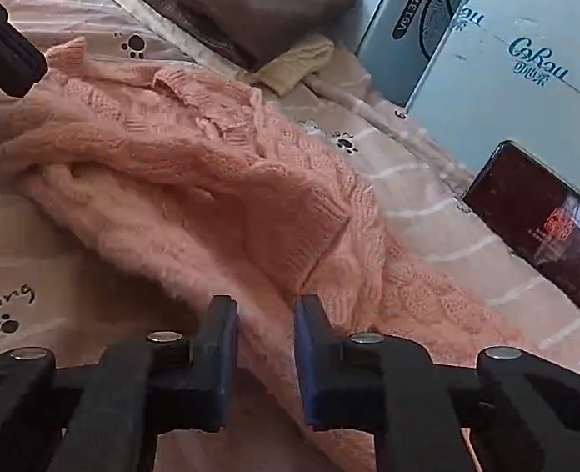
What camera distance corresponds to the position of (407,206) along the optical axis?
1.510ft

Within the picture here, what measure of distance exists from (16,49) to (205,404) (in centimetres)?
21.0

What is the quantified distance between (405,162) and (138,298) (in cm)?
30.0

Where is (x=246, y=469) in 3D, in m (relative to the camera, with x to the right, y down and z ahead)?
(-0.015, 0.086, 0.218)

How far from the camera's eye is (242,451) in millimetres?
224

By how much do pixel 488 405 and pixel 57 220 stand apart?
0.22 m

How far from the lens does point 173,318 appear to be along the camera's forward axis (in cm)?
25.8

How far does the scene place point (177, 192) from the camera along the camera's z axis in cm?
27.2

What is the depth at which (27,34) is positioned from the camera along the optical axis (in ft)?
1.36

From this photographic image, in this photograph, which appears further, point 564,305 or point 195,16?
point 195,16

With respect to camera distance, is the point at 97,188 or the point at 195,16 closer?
the point at 97,188

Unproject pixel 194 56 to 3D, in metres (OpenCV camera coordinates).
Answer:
(-0.080, -0.151, 0.505)

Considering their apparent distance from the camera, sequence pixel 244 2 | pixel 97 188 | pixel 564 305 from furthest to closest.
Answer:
pixel 244 2
pixel 564 305
pixel 97 188

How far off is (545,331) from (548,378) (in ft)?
1.09

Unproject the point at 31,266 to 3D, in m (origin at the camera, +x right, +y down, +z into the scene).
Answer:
(-0.108, 0.015, 0.246)

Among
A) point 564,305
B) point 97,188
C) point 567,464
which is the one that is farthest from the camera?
point 564,305

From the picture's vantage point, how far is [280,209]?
0.888 ft

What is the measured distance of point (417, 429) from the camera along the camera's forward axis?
0.239ft

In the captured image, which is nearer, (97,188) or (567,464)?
(567,464)

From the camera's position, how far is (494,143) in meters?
0.51

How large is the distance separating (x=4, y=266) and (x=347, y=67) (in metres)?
0.42

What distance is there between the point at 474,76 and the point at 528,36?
0.06m

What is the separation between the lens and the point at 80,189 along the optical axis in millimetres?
255
